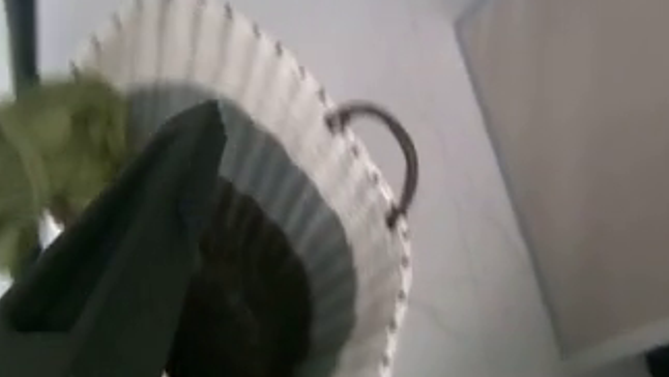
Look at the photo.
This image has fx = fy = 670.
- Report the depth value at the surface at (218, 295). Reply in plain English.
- The surface at (218, 295) sits about 41.4 inches away.
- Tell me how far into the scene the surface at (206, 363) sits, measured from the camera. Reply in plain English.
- The depth is 40.2 inches.
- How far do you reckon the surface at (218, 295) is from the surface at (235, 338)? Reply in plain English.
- My estimate is 2.7 inches.
